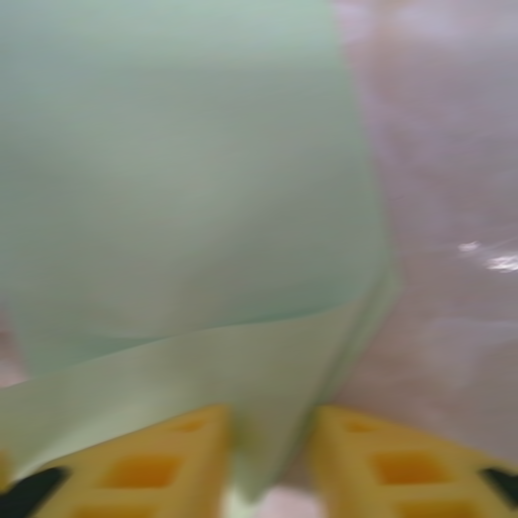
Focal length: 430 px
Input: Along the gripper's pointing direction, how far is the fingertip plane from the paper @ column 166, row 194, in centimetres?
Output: about 2.1 cm
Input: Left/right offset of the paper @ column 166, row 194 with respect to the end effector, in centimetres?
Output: left 2.4 cm
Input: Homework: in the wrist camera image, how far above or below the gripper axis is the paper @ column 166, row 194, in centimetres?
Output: up 4.6 cm
